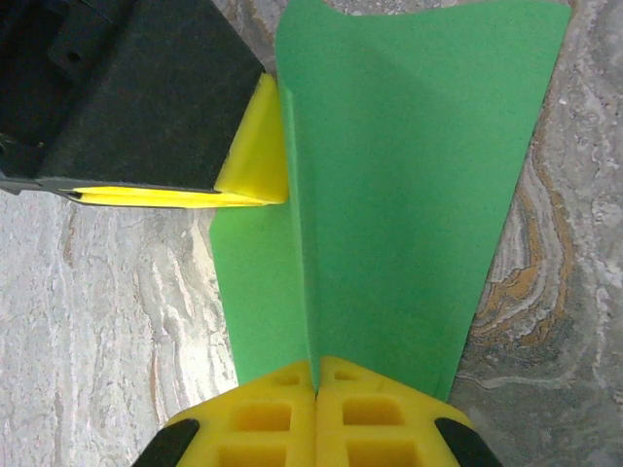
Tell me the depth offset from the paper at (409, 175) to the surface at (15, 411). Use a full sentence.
The distance from the camera to the surface at (15, 411) exceeds that to the paper at (409, 175) by 2.3 inches.
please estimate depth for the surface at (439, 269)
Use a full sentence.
Looking through the camera, the surface at (439, 269) is about 4.2 inches away.
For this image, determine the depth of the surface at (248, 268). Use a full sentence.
The scene depth at the surface at (248, 268) is 5.4 inches.
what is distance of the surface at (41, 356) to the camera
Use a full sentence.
From the viewpoint of this photo, the surface at (41, 356) is 7.0 inches away.
